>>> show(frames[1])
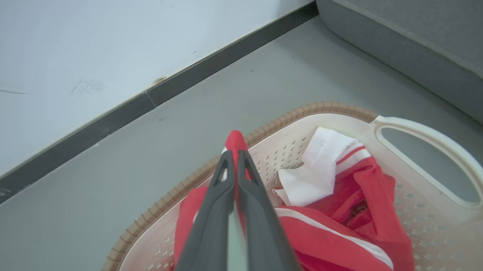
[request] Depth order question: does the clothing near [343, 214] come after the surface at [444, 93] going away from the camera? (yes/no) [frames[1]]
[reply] No
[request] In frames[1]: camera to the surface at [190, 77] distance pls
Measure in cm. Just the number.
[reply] 41.8
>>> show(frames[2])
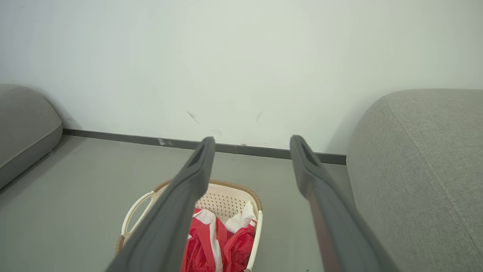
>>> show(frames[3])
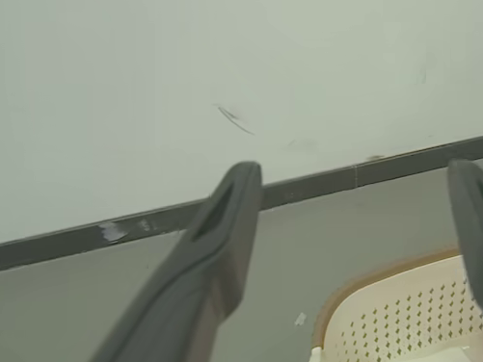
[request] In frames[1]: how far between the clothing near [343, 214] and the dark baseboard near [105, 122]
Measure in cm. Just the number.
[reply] 42.1
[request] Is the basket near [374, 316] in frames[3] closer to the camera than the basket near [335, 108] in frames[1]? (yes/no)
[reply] No
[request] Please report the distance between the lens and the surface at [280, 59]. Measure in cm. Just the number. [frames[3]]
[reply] 57.0
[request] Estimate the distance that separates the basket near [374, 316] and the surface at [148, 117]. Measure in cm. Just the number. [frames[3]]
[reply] 35.6
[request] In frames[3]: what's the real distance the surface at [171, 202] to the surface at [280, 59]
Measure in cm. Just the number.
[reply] 27.6
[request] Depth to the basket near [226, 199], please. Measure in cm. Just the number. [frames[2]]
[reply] 51.7
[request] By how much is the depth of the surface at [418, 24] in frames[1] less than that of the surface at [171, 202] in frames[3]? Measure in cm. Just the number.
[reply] 45.5
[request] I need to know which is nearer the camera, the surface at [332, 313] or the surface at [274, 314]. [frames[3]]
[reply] surface at [332, 313]
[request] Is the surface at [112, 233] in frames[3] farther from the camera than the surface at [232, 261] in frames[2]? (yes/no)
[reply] Yes
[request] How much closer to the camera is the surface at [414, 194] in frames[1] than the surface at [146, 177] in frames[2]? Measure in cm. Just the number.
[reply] 55.5
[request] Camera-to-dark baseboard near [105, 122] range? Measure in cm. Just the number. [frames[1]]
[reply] 36.8
